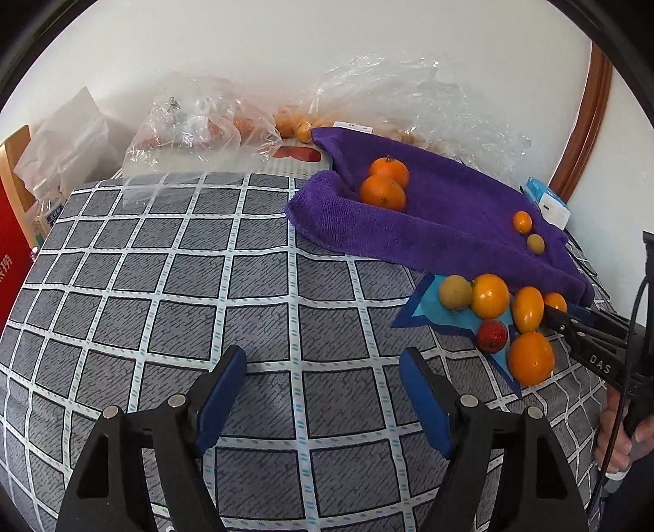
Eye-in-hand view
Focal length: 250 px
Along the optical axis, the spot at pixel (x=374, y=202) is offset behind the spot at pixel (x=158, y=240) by 3.8 centimeters.
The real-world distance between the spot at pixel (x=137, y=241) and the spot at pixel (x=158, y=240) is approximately 1.9 centimeters.
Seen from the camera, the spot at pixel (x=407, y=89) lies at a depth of 31.0 centimeters.
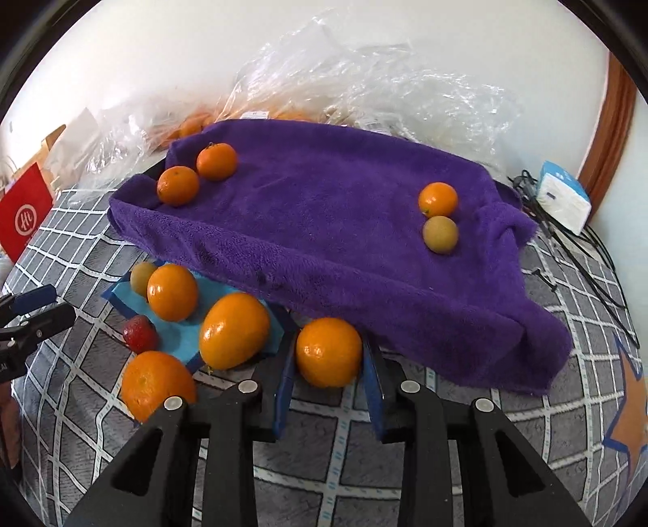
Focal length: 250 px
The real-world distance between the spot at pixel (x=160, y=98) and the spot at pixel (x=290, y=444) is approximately 64.0 centimeters.
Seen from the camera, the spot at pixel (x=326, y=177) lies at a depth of 22.5 centimeters.
